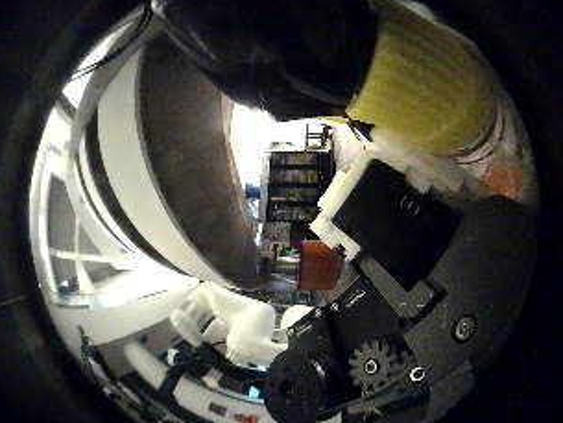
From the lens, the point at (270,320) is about 275 mm away.
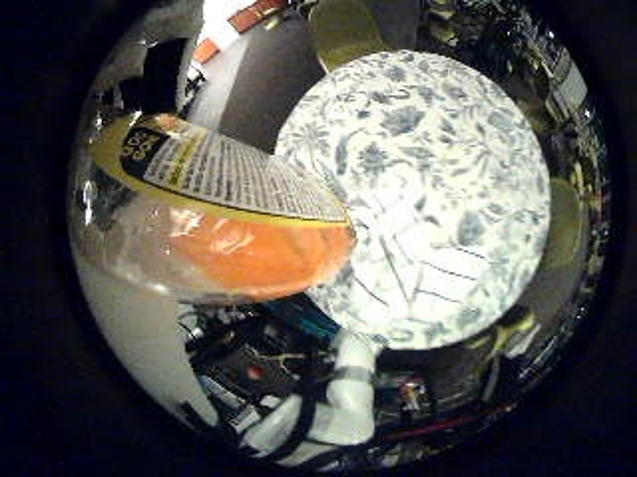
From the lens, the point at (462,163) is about 288 mm away.
